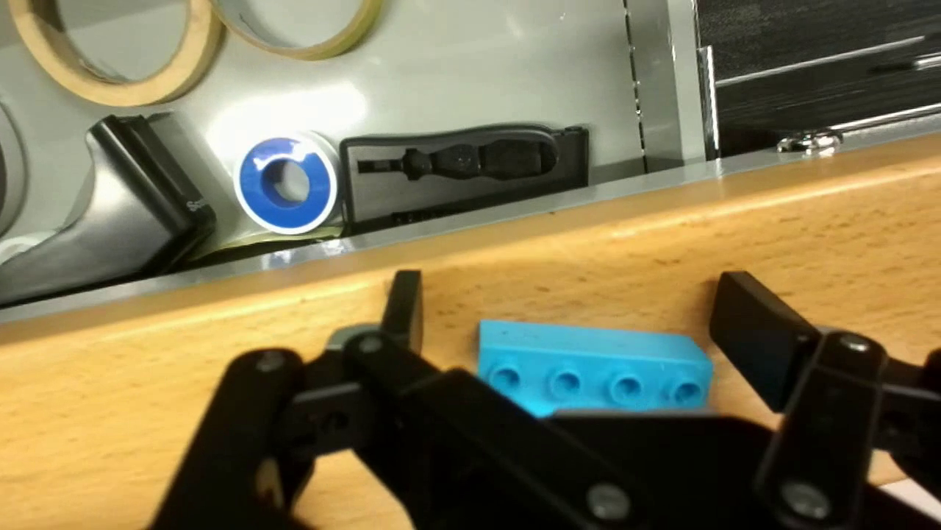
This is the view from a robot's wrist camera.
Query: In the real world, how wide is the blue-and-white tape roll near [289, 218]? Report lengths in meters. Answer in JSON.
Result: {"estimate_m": 0.055}
